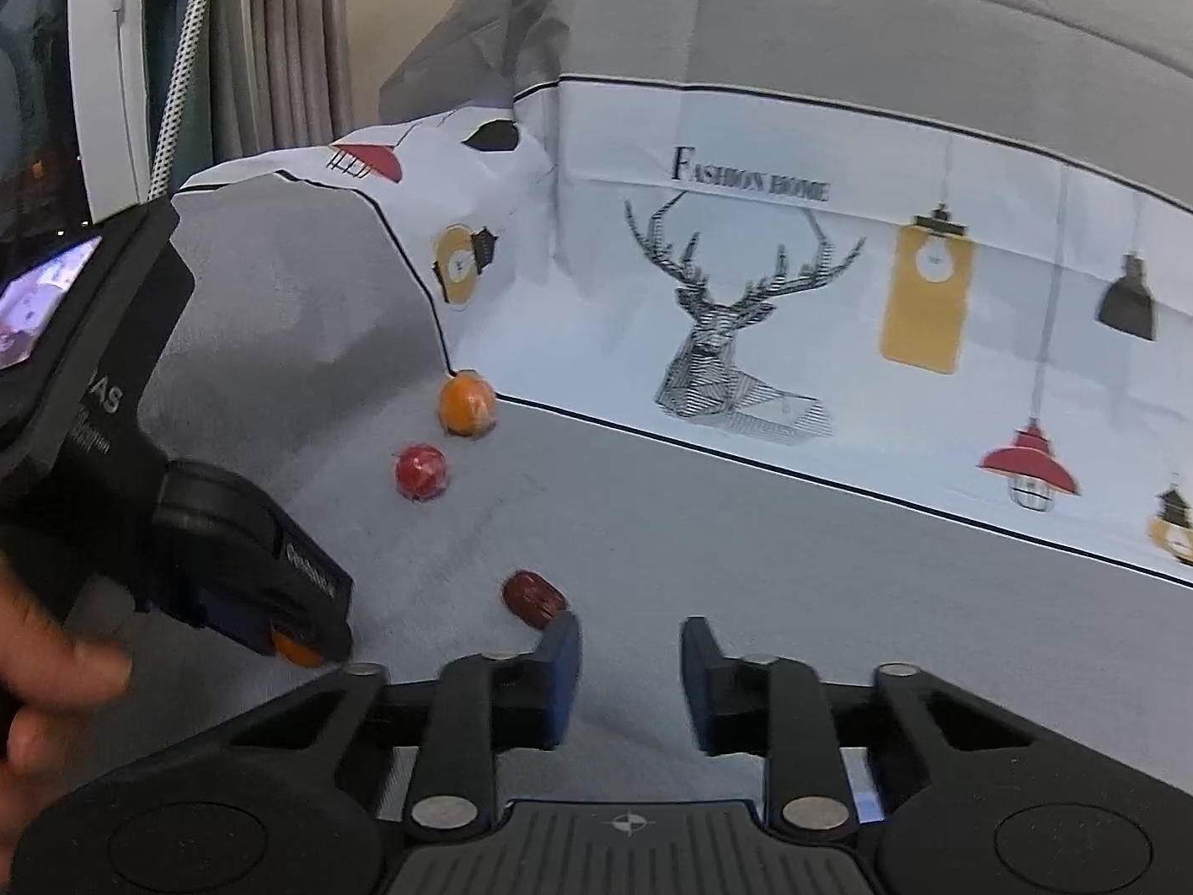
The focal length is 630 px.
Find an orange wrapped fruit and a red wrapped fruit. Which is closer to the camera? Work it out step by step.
Orange wrapped fruit: at (468, 402), depth ≈ 39.5 cm
Red wrapped fruit: at (422, 470), depth ≈ 34.9 cm
Comparison: 34.9 < 39.5
Closer: red wrapped fruit
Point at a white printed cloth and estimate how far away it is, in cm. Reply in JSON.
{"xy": [764, 322], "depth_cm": 46.3}
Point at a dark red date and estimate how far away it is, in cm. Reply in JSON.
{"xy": [534, 594], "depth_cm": 29.0}
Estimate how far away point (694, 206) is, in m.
0.479
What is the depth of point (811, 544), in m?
0.343
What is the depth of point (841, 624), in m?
0.299
